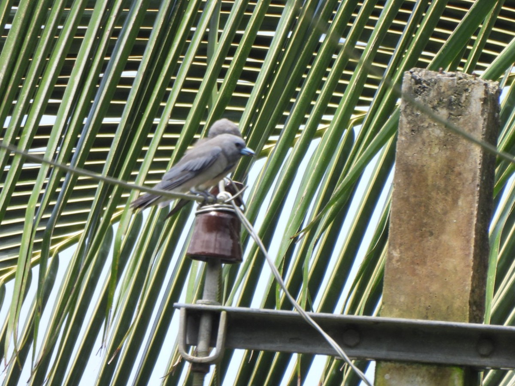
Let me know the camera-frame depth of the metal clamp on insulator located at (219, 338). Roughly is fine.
Roughly 6 ft.

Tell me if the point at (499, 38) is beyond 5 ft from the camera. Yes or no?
yes

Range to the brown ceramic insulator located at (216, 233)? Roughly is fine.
6 ft.

